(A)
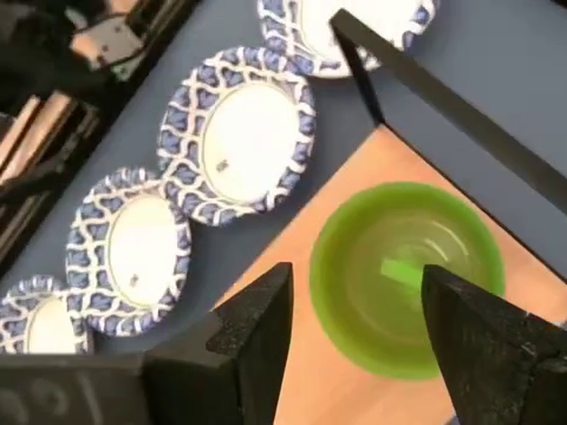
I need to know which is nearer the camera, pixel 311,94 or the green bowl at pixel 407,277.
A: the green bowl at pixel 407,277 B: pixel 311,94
A
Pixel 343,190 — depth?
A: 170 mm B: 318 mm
B
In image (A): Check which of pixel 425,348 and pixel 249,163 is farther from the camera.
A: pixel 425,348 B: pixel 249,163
B
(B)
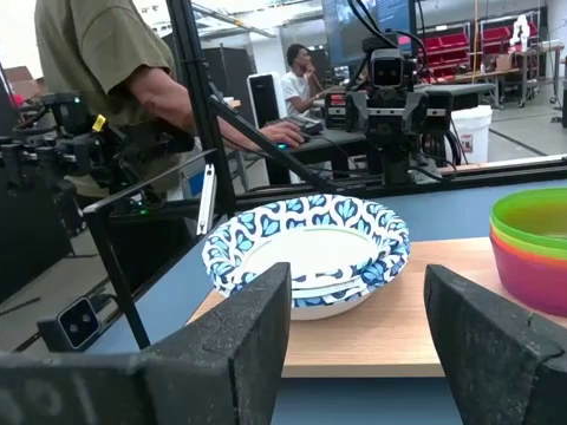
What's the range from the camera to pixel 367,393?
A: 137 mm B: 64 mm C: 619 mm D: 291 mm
D
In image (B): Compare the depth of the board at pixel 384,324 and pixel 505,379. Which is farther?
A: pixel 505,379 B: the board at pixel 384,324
B
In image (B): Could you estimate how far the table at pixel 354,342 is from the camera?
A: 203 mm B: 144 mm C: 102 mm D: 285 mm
D
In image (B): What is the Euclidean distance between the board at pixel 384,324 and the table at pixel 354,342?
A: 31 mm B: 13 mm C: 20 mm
A
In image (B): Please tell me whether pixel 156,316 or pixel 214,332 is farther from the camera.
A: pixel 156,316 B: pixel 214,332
A
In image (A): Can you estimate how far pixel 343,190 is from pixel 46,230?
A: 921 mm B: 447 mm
B
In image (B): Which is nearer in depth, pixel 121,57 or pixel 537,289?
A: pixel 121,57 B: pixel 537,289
B
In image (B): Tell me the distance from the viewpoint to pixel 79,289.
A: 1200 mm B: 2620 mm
B
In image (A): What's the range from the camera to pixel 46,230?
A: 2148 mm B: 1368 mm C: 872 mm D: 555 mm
D
